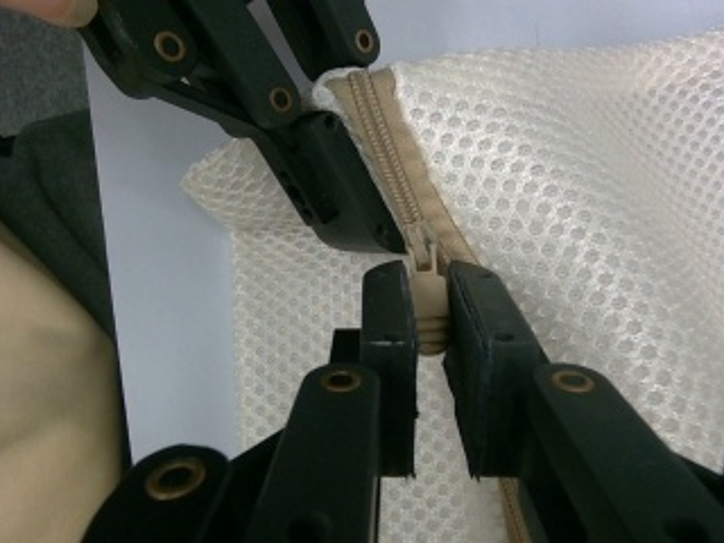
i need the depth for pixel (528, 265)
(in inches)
approximately 3.6 inches
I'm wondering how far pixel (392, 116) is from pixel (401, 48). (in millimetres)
approximately 80 millimetres
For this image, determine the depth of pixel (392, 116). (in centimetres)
approximately 9.4 centimetres
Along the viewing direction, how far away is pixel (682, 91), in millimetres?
approximately 134 millimetres
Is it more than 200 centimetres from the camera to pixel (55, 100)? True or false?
false
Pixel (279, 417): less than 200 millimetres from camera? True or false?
true
